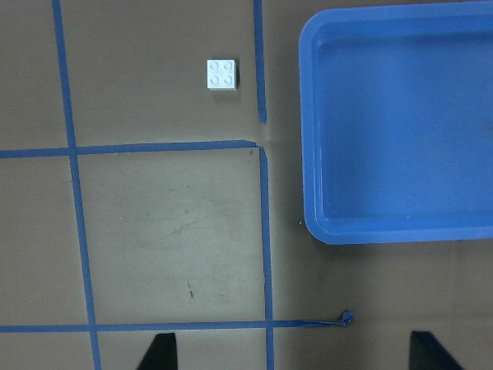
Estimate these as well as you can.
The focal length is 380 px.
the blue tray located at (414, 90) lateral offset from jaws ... Right 16.3 centimeters
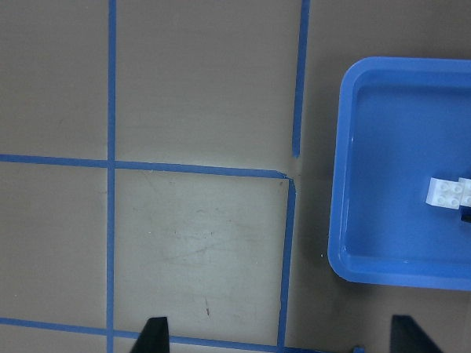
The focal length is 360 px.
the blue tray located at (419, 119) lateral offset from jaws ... Right 18.8 centimeters
